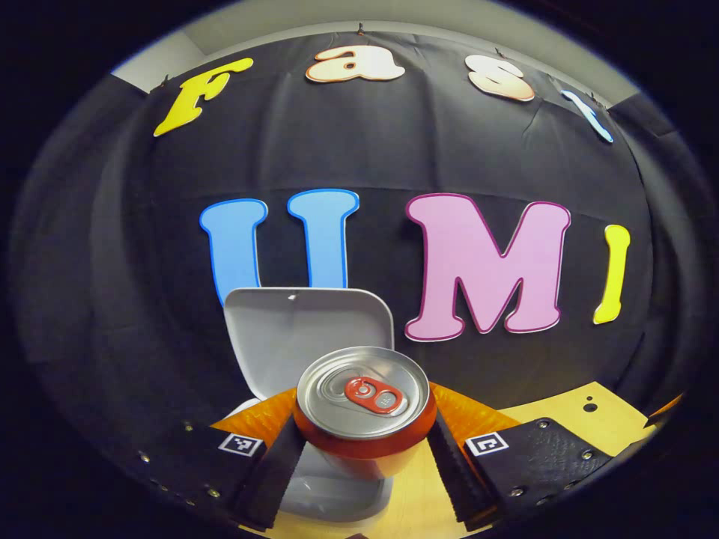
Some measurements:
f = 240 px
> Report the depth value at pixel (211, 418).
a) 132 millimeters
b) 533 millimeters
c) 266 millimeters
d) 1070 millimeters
b
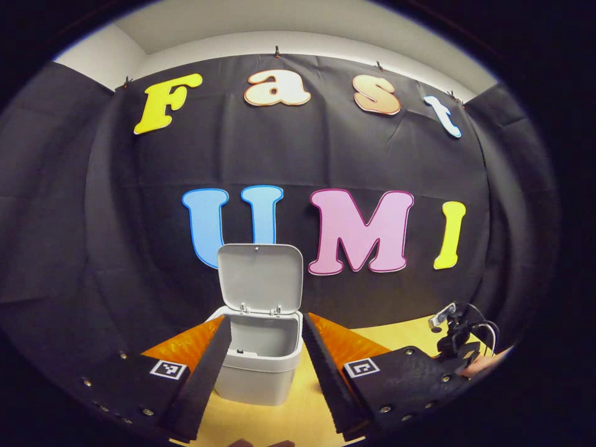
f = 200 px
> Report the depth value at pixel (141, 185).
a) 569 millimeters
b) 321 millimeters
a
